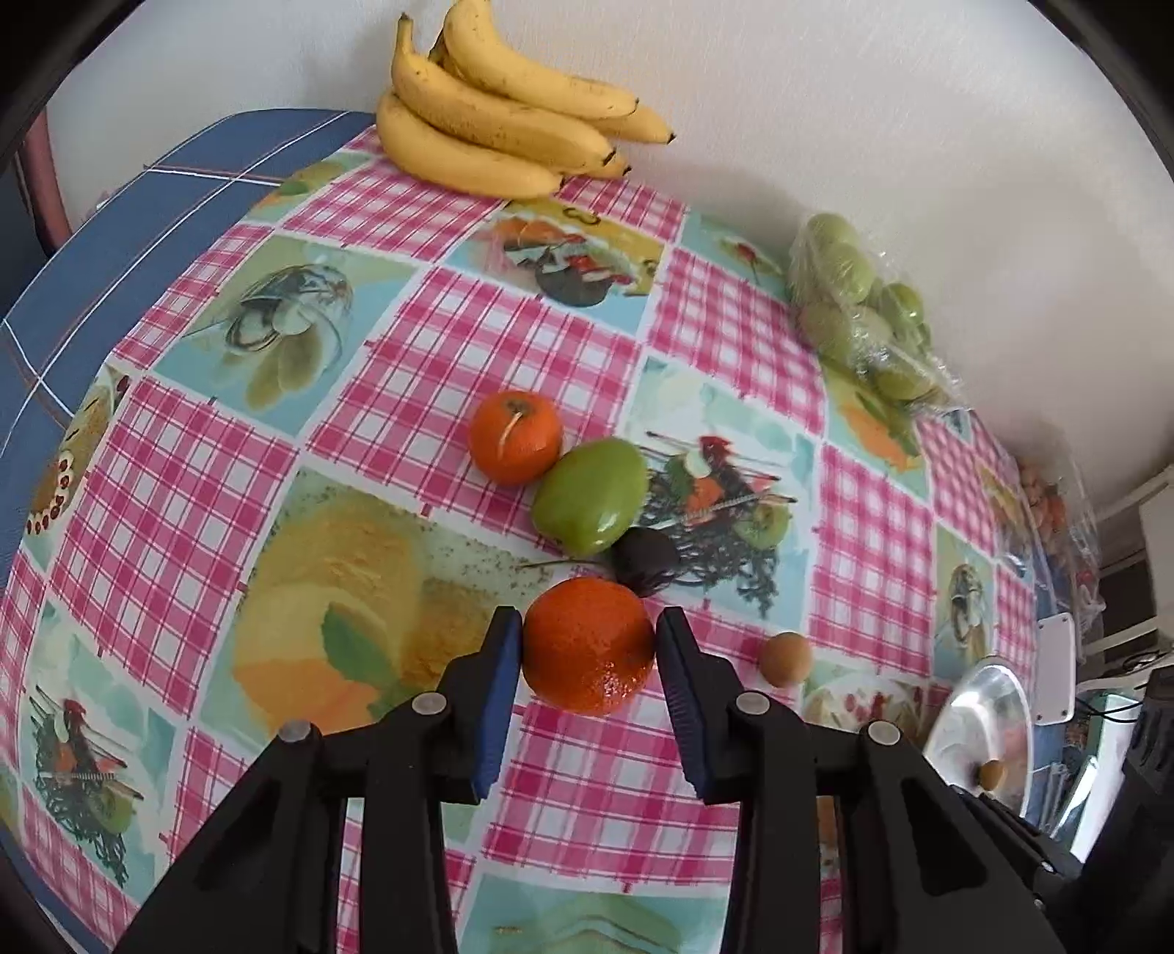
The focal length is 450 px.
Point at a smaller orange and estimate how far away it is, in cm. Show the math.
Position in the image: (515, 432)
Edges: (469, 437), (562, 437)
Span in the image = 562 - 469 = 93 px
Physical span ≈ 3.5 cm
Depth = focal length × physical span / span in the image = 450 × 3.5 / 93 = 16.9 cm
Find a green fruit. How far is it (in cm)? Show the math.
Position in the image: (588, 498)
Edges: (557, 461), (628, 527)
Span in the image = √((628 - 557)² + (527 - 461)²) = 97 px
Physical span ≈ 3.6 cm
Depth = focal length × physical span / span in the image = 450 × 3.6 / 97 = 16.7 cm
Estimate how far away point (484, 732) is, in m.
0.07
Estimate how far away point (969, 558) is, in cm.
26.8
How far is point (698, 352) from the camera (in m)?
0.24
